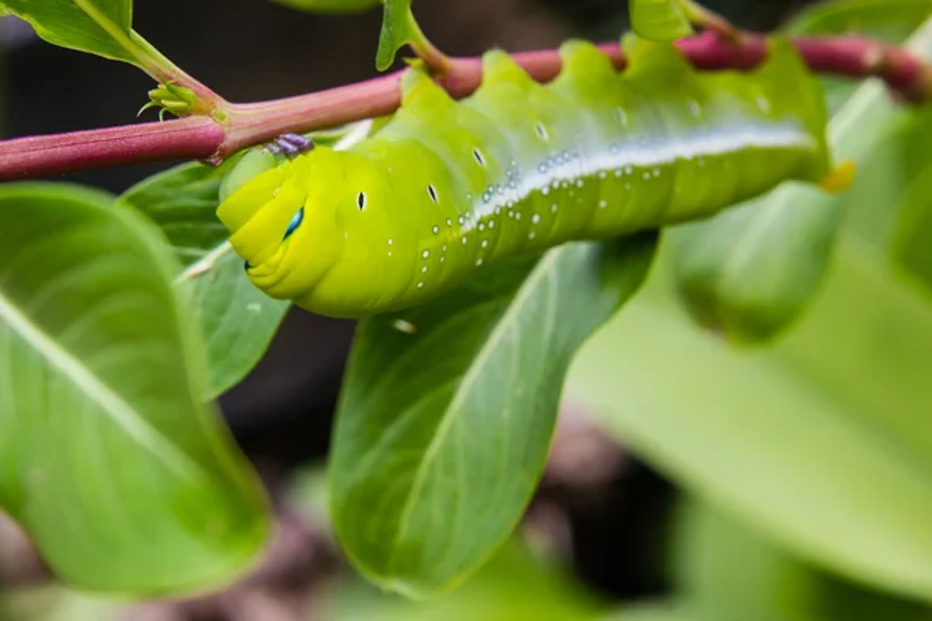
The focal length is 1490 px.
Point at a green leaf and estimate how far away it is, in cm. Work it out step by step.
Position in the image: (463, 412)
Edges: (358, 564), (581, 244)
Apparent span = sqrt((581 - 358)^2 + (564 - 244)^2) = 390 px
True span ≈ 4.6 cm
Depth = focal length * true span / apparent span = 1490 * 4.6 / 390 = 17.6 cm
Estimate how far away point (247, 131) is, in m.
0.137
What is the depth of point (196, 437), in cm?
13.2
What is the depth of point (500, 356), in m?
0.179
